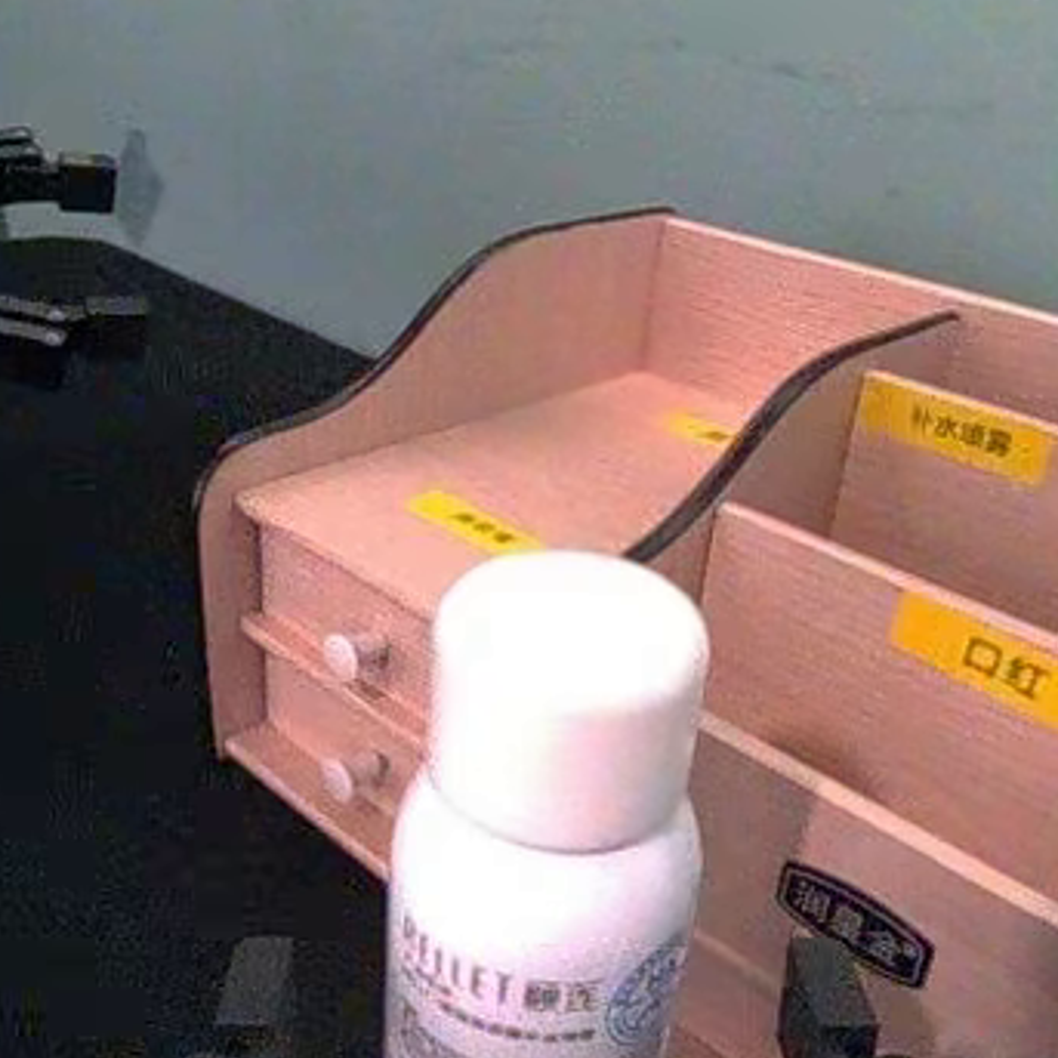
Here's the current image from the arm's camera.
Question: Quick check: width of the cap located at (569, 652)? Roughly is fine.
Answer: Roughly 3 cm

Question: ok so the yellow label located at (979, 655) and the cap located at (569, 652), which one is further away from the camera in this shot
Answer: The yellow label

